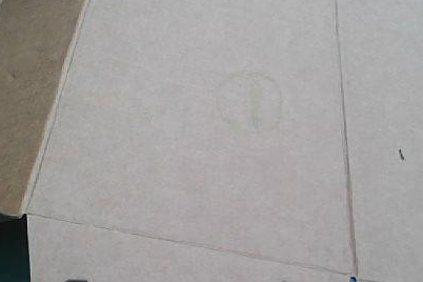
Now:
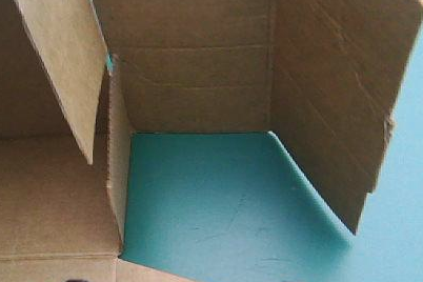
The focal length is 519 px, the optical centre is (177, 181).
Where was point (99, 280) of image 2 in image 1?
[49, 202]
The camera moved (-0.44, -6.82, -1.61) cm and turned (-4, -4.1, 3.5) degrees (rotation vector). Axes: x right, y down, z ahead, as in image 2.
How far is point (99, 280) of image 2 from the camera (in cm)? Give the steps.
Match in image 1: (49, 202)
Lens distortion: small
Without the rotation = (49, 202) rotated by (4, 4.1, -3.5) degrees = (88, 172)
Disparity in y = 172 − 280 = -108 px
Pixels from centre = 172 − 181 = -9 px
Depth = (focal length × move down − pixels from centre × move ahead) ÷ disparity = (519 × (-6.82) − (-9) × (-1.61)) ÷ (-108) = (-3539.58 − 14.49) ÷ (-108) = -3554.07 ÷ (-108) = 32.9 cm
